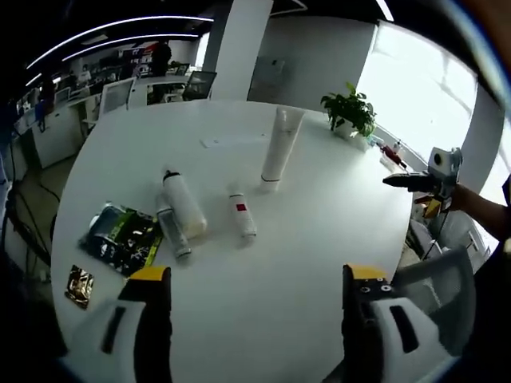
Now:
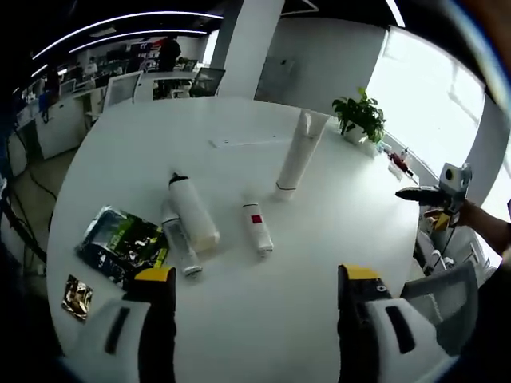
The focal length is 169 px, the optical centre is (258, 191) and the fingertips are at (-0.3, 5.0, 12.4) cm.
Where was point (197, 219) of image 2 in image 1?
[188, 209]
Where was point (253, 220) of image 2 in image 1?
[238, 208]
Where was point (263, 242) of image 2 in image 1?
[247, 228]
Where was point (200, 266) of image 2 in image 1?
[189, 249]
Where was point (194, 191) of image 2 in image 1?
[185, 185]
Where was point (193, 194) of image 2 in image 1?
[184, 188]
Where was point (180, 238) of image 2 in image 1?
[173, 226]
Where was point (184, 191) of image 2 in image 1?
[176, 185]
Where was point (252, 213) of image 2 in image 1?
[237, 202]
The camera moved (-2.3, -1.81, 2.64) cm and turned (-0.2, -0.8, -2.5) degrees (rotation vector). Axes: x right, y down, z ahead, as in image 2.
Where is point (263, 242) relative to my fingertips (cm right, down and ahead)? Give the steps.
Same point in image 1: (247, 228)
Lens distortion: small
Corrected for the turn = (247, 228) rotated by (0.2, 0.8, 2.5) degrees = (248, 227)
Shift in x = 248 - 263 = -15 px
Pixels from centre = 248 - 258 = -10 px
Depth = (focal length * move right - pixels from centre * move ahead) / shift = (169 * (-2.3) - (-10) * 2.64) / (-15) = (-388.7 - (-26.4)) / (-15) = -362.3 / (-15) = 24.2 cm
Right of the camera ≈ 0.7 cm
Down from the camera ≈ 7.6 cm
Offset = (right, down, depth) - fingertips = (0.7, 7.6, 24.2) - (-0.3, 5.0, 12.4) = (1.0, 2.6, 11.8) cm
If I closed now, would that point be between the fingertips? no
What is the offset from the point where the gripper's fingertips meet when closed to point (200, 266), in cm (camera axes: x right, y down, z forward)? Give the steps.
Same point in image 1: (189, 249)
Lens distortion: too large to triangulate
Estimated depth ≈ 18.2 cm
Right of the camera ≈ -7.1 cm
Down from the camera ≈ 9.2 cm
Offset = (right, down, depth) - fingertips = (-7.1, 9.2, 18.2) - (-0.3, 5.0, 12.4) = (-6.8, 4.2, 5.8) cm
If I closed now, would that point be between the fingertips? no
